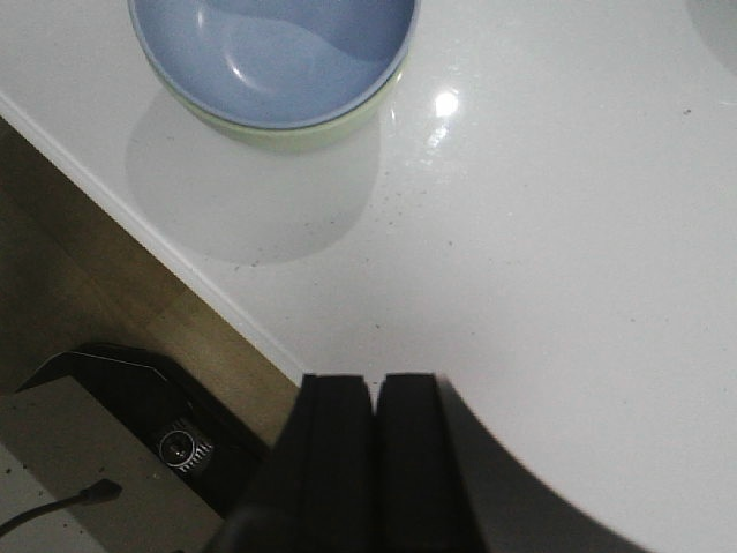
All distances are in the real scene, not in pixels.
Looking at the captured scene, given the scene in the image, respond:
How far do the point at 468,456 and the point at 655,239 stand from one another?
278 mm

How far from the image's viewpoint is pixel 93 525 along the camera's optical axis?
1.989 ft

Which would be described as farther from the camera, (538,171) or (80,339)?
(80,339)

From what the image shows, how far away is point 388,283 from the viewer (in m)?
0.305

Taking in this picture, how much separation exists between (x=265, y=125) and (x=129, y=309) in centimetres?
91.3

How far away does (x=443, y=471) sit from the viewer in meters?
0.087

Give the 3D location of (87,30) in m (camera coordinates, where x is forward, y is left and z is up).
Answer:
(0.334, 0.166, 0.145)

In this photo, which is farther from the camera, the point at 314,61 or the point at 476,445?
the point at 314,61

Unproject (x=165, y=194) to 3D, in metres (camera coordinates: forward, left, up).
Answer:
(0.311, 0.111, 0.045)

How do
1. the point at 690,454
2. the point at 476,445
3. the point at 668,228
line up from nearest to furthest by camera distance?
the point at 476,445 → the point at 690,454 → the point at 668,228

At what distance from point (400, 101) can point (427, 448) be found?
0.274 metres

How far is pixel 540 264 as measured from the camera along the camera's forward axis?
0.312m

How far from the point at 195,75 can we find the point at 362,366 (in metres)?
0.170

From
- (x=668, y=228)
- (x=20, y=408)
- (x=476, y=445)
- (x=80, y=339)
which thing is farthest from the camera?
(x=80, y=339)

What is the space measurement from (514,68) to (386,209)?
0.120 meters

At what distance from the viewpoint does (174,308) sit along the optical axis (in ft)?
3.516

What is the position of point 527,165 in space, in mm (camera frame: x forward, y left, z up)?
(326, -91, 64)

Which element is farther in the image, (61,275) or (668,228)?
(61,275)

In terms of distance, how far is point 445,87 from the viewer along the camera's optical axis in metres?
0.337

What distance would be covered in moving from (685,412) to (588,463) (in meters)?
0.058

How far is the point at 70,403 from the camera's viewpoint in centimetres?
77.8

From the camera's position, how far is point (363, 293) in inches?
11.92

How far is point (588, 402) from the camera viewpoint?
29.5 cm
